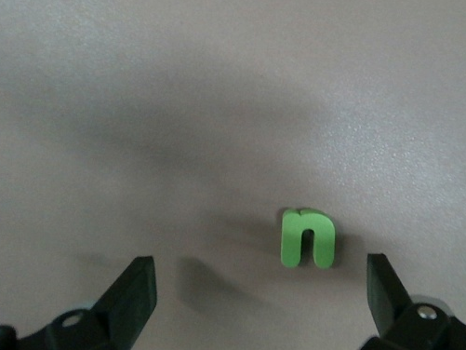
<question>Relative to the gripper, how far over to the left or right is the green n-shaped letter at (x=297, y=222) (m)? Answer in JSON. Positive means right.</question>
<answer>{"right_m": 0.016}</answer>
